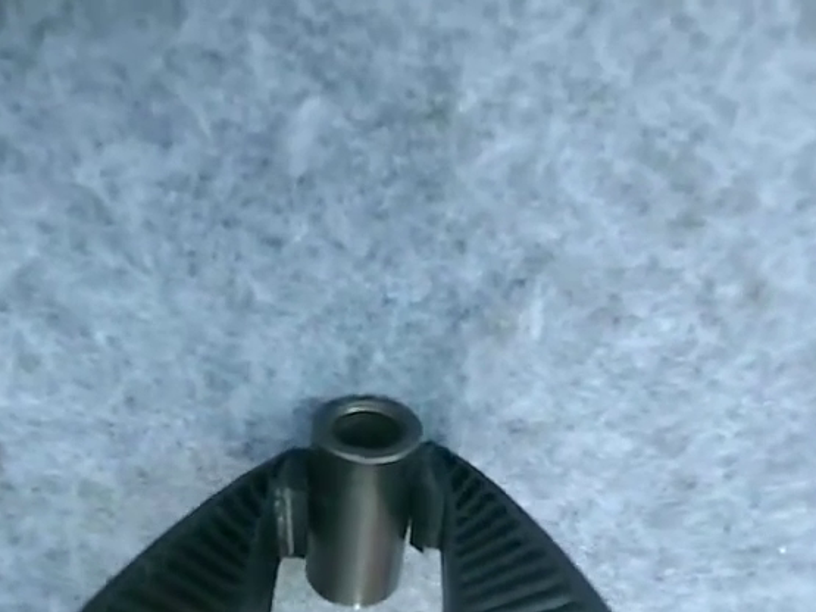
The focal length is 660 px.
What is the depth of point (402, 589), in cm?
14.2
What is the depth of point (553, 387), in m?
0.113
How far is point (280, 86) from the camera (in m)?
0.092
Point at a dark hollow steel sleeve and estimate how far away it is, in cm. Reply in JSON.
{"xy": [356, 546], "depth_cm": 11.3}
